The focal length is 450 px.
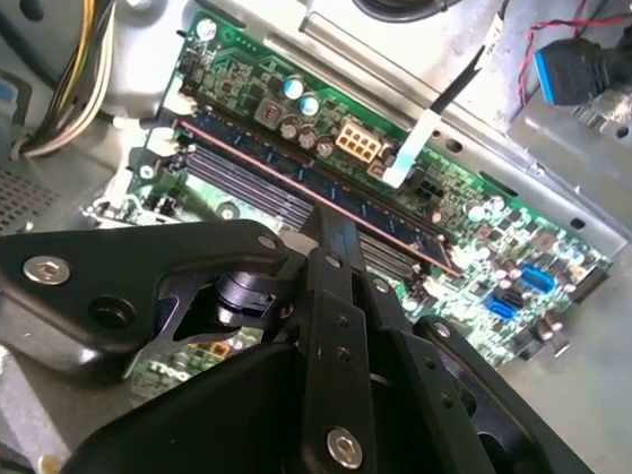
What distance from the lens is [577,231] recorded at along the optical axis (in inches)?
9.47

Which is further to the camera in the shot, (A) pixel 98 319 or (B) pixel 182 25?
(B) pixel 182 25

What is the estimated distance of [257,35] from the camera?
0.194 m

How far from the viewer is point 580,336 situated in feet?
0.798

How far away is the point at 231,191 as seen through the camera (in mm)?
217

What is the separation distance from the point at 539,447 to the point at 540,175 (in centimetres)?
17.4

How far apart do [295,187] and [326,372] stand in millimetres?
118

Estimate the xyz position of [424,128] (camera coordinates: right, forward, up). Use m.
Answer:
(0.046, 0.192, 0.046)

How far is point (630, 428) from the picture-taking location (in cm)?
19.8

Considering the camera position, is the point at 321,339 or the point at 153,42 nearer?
the point at 321,339

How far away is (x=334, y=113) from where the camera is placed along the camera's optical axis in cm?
20.2

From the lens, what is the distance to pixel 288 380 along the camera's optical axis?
80 mm

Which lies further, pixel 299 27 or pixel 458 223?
pixel 458 223

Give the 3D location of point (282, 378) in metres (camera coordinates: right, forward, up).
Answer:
(-0.006, 0.080, -0.025)

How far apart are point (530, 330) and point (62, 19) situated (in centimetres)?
28.5

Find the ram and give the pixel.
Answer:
(326, 199)

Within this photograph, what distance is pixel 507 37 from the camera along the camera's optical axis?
20.1 centimetres

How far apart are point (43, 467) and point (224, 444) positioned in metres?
0.025
